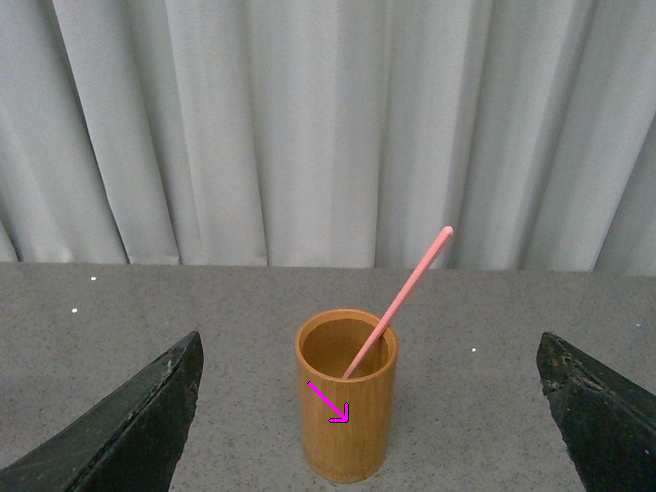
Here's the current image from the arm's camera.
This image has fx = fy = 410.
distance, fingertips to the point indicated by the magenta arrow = 9.2 inches
